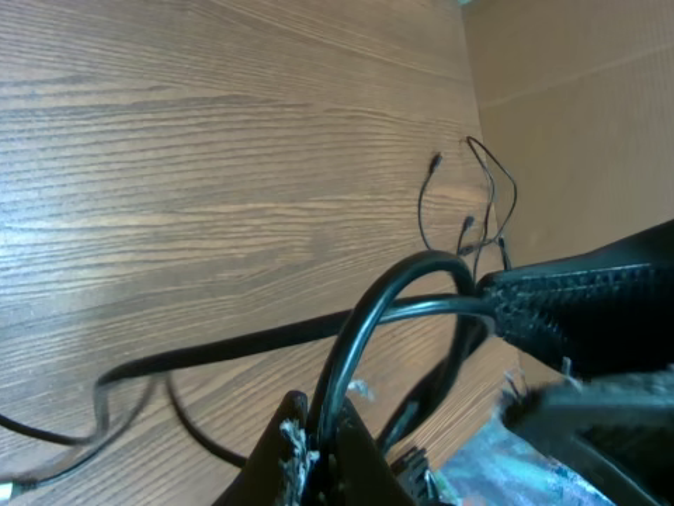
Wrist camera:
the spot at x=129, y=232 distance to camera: 39.3 centimetres
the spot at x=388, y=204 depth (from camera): 67.7 centimetres
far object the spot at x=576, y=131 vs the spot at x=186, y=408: the spot at x=576, y=131
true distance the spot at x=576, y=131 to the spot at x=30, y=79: 83.6 centimetres
